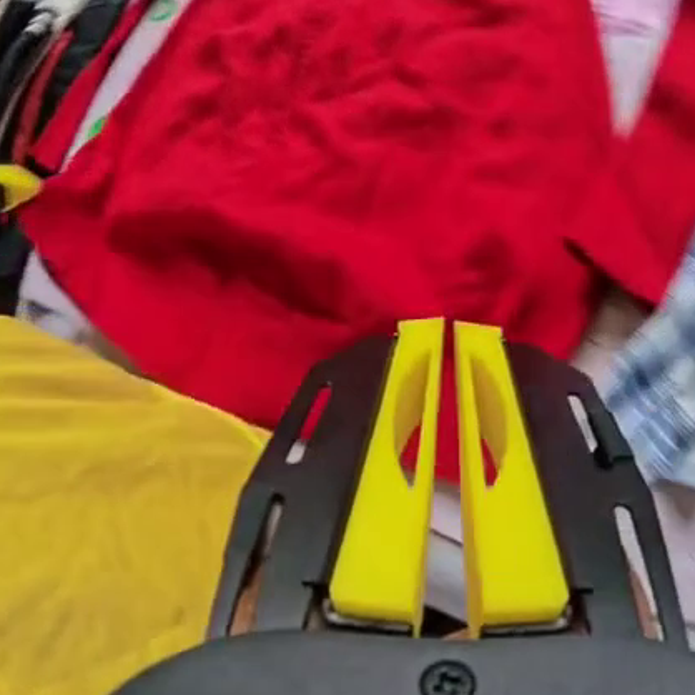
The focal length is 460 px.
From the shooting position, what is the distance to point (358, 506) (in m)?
0.073

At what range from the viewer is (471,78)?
0.809ft

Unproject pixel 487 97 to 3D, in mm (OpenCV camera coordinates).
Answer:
(79, -148, 241)

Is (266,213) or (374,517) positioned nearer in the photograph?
(374,517)

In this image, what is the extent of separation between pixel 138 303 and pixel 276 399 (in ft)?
0.482

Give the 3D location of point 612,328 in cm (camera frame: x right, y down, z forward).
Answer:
(13.0, -0.8, 20.4)

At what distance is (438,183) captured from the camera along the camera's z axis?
0.248 meters

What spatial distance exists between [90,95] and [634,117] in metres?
0.555

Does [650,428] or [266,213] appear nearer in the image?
[650,428]

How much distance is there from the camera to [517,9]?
0.237 metres

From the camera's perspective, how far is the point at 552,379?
0.297 feet

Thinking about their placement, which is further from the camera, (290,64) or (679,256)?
(290,64)

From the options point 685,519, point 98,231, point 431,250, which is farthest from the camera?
point 98,231

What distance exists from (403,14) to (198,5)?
241mm

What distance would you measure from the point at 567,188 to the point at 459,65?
110mm

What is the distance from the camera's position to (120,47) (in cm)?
45.3

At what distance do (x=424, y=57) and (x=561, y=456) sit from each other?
280 mm

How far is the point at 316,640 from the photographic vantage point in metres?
0.051

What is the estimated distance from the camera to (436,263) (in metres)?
0.241

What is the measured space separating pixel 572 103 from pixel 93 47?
574 mm

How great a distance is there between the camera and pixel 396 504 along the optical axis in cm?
7.3

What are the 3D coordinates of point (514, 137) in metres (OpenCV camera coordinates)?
(0.090, -0.118, 0.231)

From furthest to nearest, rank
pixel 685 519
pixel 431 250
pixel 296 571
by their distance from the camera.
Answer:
pixel 431 250, pixel 685 519, pixel 296 571
